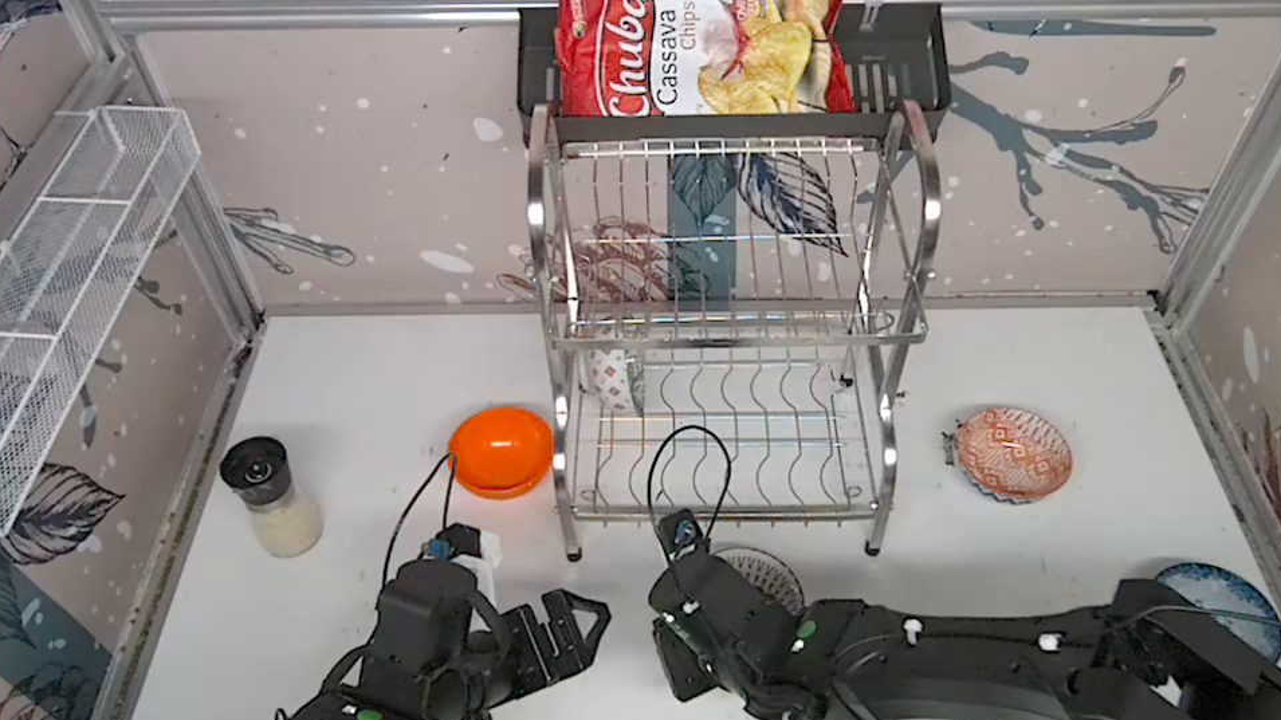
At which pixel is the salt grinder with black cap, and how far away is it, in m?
(259, 475), 0.942 m
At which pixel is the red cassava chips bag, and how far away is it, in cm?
(639, 35), 90.5 cm
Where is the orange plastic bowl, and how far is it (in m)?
(500, 452), 1.057 m
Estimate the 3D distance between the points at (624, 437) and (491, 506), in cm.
15.6
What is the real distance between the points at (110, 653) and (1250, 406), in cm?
128.6
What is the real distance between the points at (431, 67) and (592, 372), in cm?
36.9
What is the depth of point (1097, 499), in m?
1.060
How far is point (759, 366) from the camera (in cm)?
111.7
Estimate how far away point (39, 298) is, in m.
0.821
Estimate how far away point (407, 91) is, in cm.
107.2
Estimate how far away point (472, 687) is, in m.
0.719
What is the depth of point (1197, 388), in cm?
122.0
